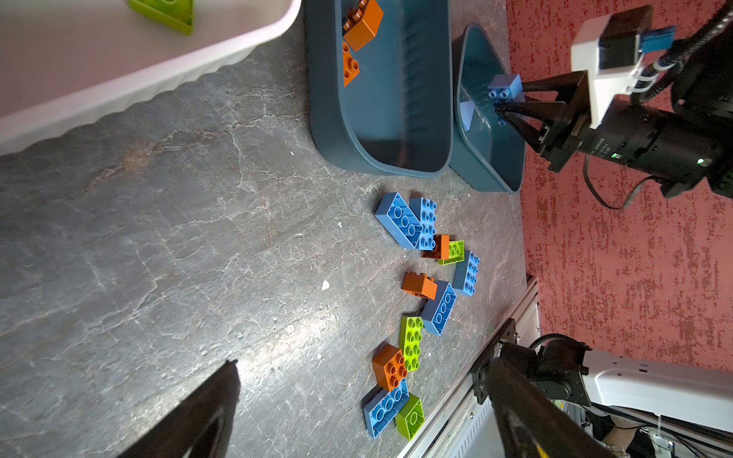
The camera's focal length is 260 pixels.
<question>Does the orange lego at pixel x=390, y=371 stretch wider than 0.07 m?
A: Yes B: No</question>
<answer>B</answer>
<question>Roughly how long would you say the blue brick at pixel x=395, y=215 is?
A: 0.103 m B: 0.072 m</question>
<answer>B</answer>
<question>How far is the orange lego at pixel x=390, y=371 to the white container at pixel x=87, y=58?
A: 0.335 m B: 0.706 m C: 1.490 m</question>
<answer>A</answer>
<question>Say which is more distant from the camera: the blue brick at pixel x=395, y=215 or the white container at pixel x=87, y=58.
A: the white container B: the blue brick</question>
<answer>B</answer>
